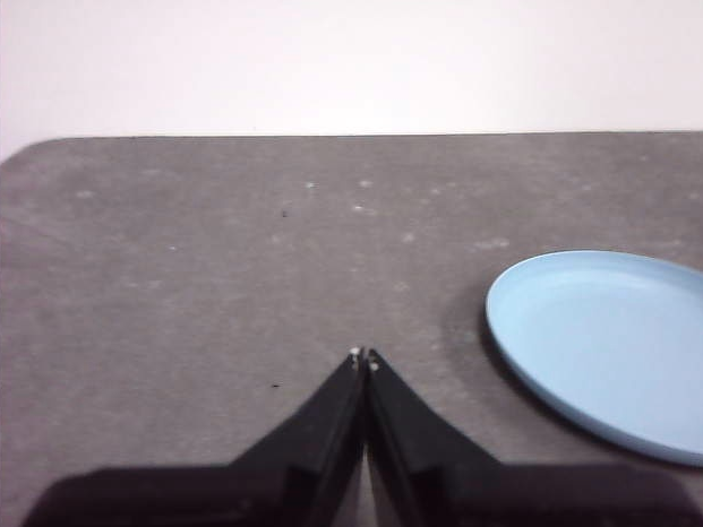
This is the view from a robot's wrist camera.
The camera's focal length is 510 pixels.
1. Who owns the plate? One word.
Unknown
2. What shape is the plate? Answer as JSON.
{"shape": "round"}
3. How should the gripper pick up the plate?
Pinch its rim and keep it level.
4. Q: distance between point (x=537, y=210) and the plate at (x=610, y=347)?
234 mm
